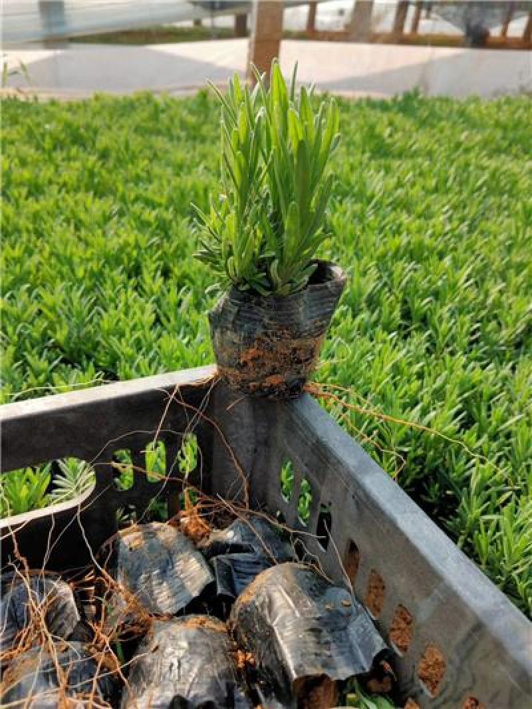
Give me the longest visible dimension of the ventilation hole in crate at (374, 593).
Answer:
0.030 meters
How long is the green sprout in crate at (272, 234) in reality?
Answer:
0.195 meters
The crushed plastic bag at (156, 567): how wide?
Answer:
0.069 meters
distance camera the ventilation hole in crate at (374, 593)
Answer:
0.586 meters
How wide do my fingers need to spread to hold the green sprout in crate at (272, 234)?
Answer:
0.073 meters
